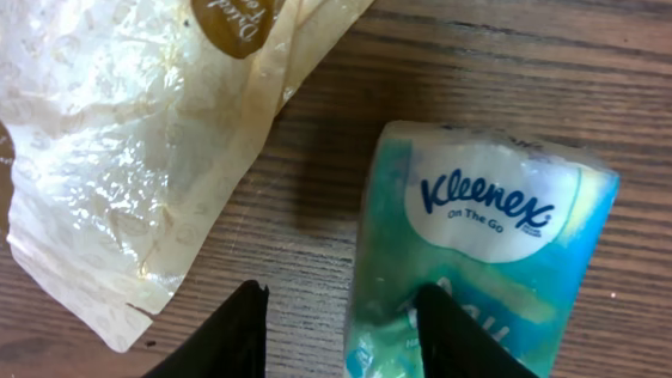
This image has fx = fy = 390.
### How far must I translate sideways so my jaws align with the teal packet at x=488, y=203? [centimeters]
right by 2.8

